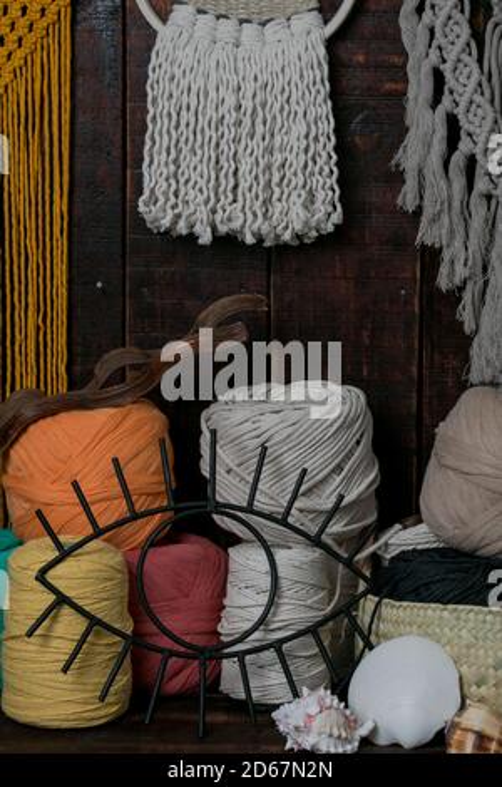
<question>Depth reading at the white yarn spool at pixel (x=293, y=454)? No need to be exact. Say it as you would aloud.</question>
<answer>One hundred ninety-seven centimetres</answer>
<question>Depth reading at the metal eye sculpture? No need to be exact. Say it as you would aloud.</question>
<answer>One hundred ninety-four centimetres</answer>
<question>Depth reading at the pink yarn skein? No need to be exact. Say it as you would aloud.</question>
<answer>One hundred ninety-eight centimetres</answer>
<question>Depth reading at the spot at pixel (x=183, y=126)? No need to be exact. Say it as you would aloud.</question>
<answer>Two hundred eleven centimetres</answer>
<question>Depth reading at the spot at pixel (x=173, y=677)? No need to be exact. Say it as you would aloud.</question>
<answer>One hundred ninety-eight centimetres</answer>
<question>Depth reading at the spot at pixel (x=452, y=513)? No need to be exact. Say it as you would aloud.</question>
<answer>One hundred ninety-six centimetres</answer>
<question>does the camera sit more than 300 centimetres from the spot at pixel (x=191, y=220)
True or false?</question>
<answer>False</answer>
